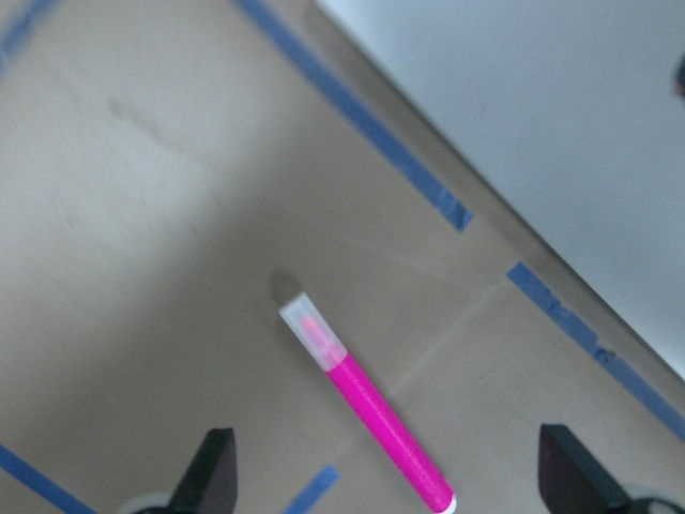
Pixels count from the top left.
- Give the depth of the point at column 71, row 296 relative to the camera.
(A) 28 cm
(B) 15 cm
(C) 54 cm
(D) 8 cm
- A
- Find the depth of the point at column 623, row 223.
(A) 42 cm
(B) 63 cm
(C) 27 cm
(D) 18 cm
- C
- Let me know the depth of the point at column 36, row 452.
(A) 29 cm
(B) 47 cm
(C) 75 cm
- A
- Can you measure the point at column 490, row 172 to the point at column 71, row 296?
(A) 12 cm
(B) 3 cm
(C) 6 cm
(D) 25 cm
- D
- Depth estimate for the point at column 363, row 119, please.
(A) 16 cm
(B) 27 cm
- B
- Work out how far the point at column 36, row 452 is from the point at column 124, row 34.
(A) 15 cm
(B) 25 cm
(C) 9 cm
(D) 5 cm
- B
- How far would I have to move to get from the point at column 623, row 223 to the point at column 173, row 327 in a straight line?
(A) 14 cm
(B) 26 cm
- B
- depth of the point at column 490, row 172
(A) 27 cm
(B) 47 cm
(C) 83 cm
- A
